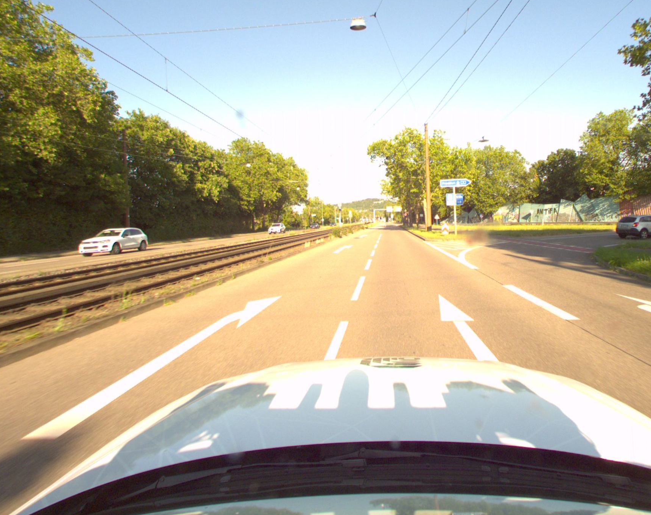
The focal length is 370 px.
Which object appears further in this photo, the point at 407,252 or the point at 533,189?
the point at 533,189

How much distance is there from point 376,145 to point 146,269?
114 feet

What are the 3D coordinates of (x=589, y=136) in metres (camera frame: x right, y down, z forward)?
(41.45, -18.48, 49.95)

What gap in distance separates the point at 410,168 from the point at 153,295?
40.0 meters

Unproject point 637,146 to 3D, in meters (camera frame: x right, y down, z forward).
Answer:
(48.63, -16.74, 48.53)

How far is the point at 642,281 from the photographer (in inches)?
319

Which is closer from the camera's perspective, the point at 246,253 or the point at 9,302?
the point at 9,302

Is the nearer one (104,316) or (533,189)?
(104,316)

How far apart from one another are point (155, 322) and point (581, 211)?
227 feet

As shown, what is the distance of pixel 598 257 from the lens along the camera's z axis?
499 inches

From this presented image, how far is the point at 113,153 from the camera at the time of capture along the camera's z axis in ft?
129

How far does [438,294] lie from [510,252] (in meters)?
11.2

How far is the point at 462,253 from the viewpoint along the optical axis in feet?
53.0

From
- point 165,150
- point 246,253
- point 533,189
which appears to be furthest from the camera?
point 533,189

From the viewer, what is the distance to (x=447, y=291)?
7.70 m

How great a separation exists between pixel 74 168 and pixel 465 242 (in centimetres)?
3039

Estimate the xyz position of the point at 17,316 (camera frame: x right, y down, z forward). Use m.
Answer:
(-5.48, 0.99, 7.89)

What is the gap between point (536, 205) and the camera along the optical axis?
6576cm

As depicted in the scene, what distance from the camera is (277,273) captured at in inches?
454

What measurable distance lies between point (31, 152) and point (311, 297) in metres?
27.1

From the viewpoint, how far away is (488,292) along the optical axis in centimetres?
741

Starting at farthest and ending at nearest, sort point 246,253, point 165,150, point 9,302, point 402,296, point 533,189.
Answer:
point 533,189, point 165,150, point 246,253, point 9,302, point 402,296

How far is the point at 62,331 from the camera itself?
5686 millimetres
